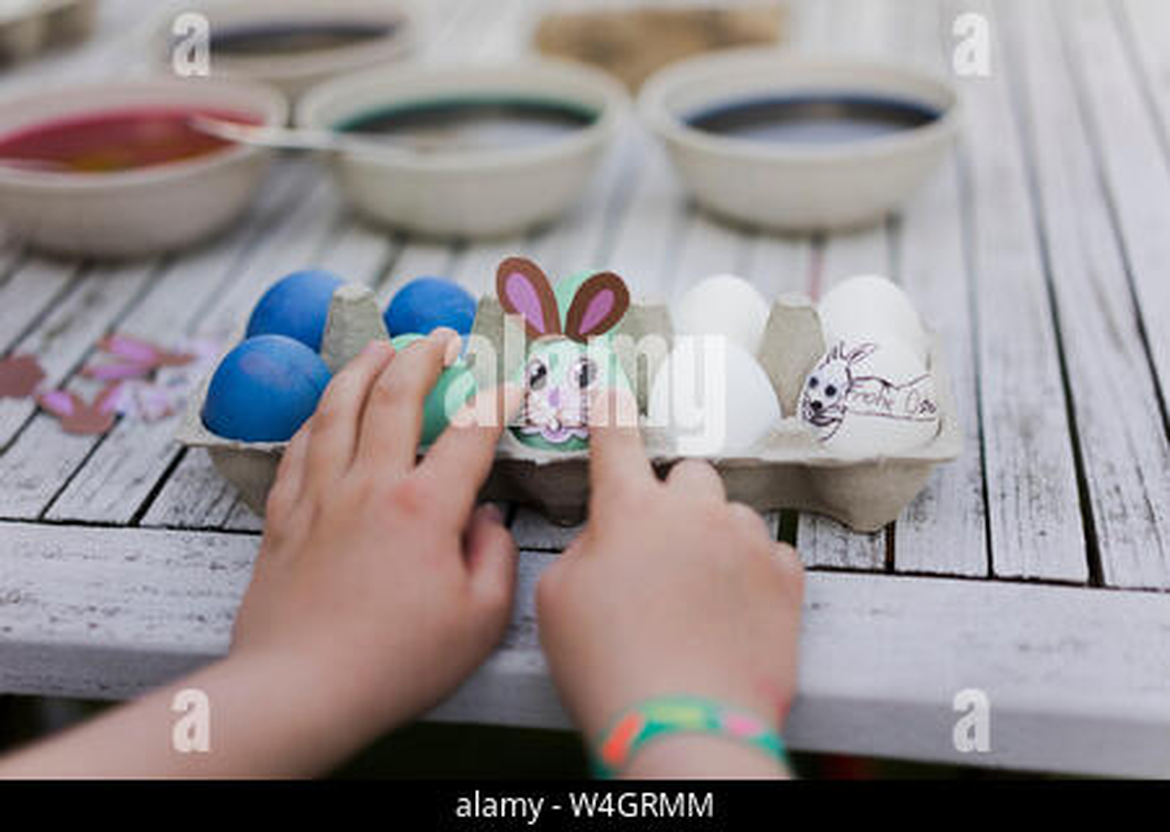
The beaded bracelet at (679,721) and the egg carton at (570,482): which is further from the camera? Answer: The egg carton.
What distance is the decorated egg with bunny face at (562,349) from the camera at? Answer: Around 59.6 cm.
How long is the egg carton at (570,482) in reality? Answer: Around 24.8 cm.
